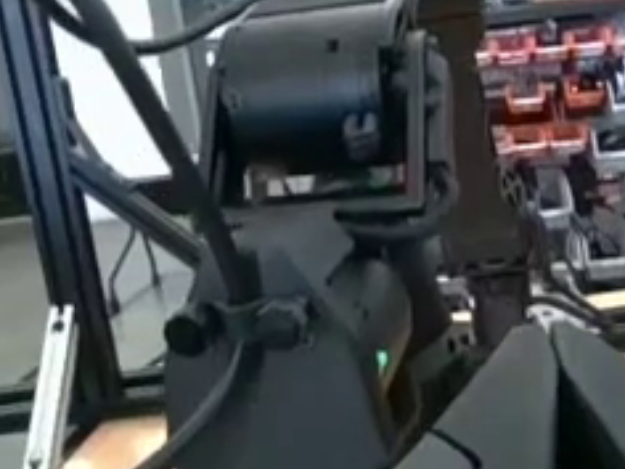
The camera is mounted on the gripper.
What's the straight distance from the point at (586, 441) over to the point at (382, 181) in metres? roughly 0.197 metres
From the camera's point of view, is the point at (586, 441) more than 0.2 metres away? (yes/no) no
Is the point at (382, 181) in excess of 0.41 metres from the lens? (yes/no) no
Need to know the nearer one: the point at (268, 215) or the point at (591, 189). the point at (268, 215)
farther from camera: the point at (242, 123) or the point at (221, 335)? the point at (242, 123)
